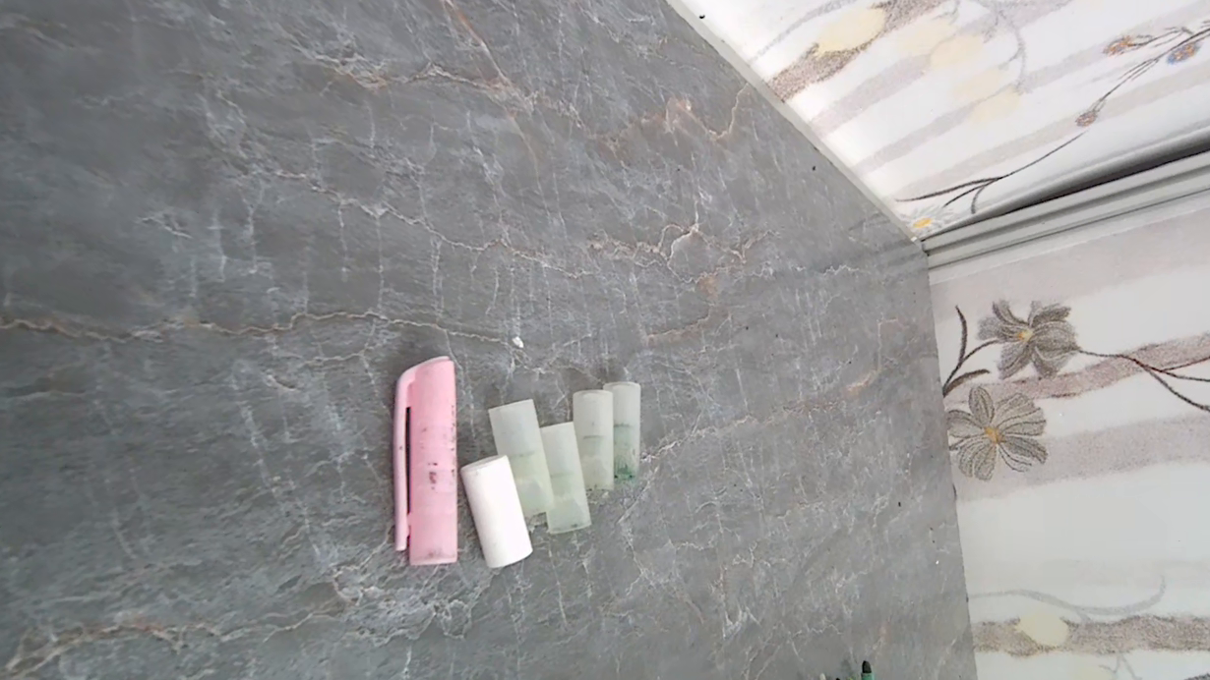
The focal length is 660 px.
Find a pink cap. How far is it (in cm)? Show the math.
Pixel: (430, 461)
Opposite edges: (422, 363), (427, 564)
Size in pixels = √((427 - 422)² + (564 - 363)²) = 201 px
Actual size ≈ 5.5 cm
Depth = focal length × actual size / size in pixels = 660 × 5.5 / 201 = 18.1 cm
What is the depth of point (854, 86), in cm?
51.4
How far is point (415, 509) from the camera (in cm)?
18.8
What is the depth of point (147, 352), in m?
0.149
